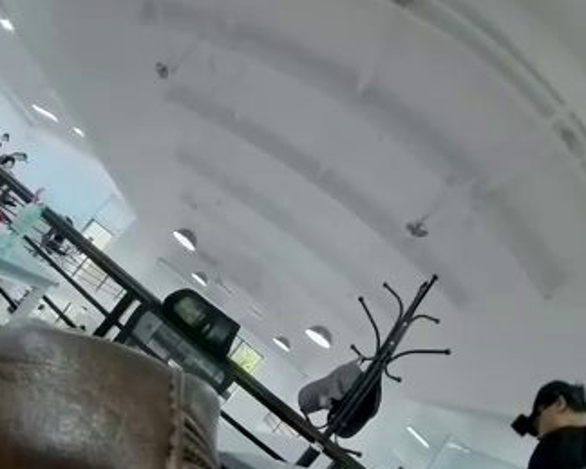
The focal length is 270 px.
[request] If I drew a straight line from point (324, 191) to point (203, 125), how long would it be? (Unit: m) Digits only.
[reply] 2.09
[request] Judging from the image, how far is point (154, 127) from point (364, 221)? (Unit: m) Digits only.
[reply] 3.60
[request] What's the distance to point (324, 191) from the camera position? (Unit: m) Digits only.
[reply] 4.01
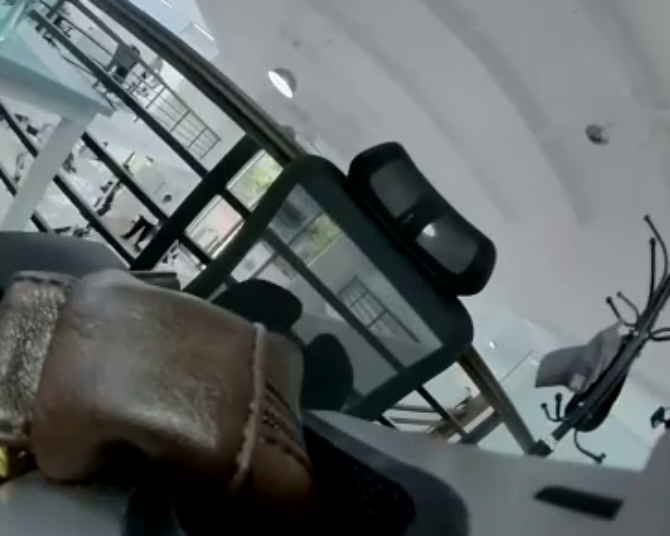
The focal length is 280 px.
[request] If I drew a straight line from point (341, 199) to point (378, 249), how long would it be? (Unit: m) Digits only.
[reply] 0.12
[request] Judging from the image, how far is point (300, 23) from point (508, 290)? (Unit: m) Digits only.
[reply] 5.20
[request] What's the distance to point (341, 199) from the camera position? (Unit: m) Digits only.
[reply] 0.54
